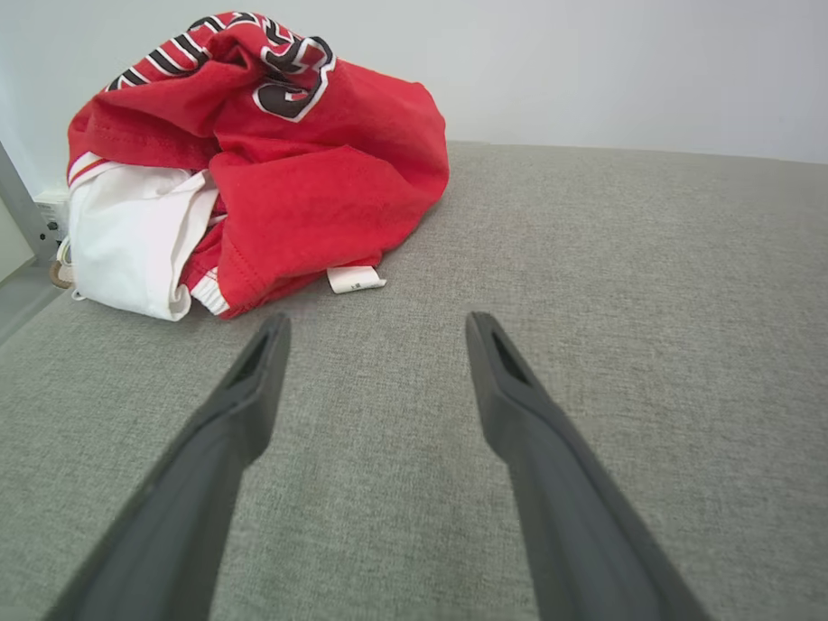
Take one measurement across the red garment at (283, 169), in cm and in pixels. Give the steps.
Real span: about 15.8 cm
Opposite edges: (151, 52), (381, 256)
Apparent span = sqrt((381 - 151)^2 + (256 - 52)^2) = 307 px
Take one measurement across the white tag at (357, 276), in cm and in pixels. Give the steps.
Real span: about 2.5 cm
Opposite edges: (330, 281), (376, 274)
Apparent span = sqrt((376 - 330)^2 + (281 - 274)^2) = 47 px
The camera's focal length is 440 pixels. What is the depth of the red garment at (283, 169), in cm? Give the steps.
Depth = focal length * real span / apparent span = 440 * 15.8 / 307 = 22.6 cm
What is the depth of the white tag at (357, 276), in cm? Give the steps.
Depth = focal length * real span / apparent span = 440 * 2.5 / 47 = 23.4 cm
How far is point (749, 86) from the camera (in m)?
0.466
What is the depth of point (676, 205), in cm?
27.5
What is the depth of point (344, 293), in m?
0.232
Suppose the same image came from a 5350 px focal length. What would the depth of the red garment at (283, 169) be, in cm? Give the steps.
Depth = focal length * real span / apparent span = 5350 * 15.8 / 307 = 275.3 cm
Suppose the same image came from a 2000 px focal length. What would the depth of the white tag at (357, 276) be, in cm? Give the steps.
Depth = focal length * real span / apparent span = 2000 * 2.5 / 47 = 106.4 cm
